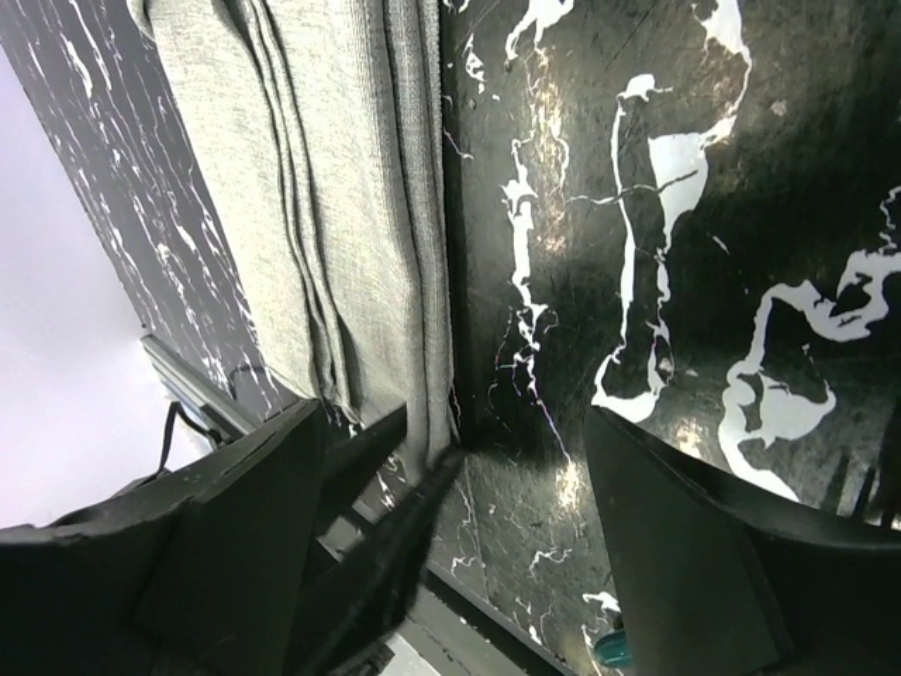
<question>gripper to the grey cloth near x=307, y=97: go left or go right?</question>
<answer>Left.</answer>
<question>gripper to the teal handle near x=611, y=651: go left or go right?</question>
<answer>Right.</answer>
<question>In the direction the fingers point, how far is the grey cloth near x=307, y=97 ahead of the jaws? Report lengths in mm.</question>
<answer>109 mm.</answer>
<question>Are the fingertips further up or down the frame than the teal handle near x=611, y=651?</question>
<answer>Up.</answer>
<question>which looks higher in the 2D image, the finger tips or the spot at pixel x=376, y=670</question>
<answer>The finger tips.</answer>
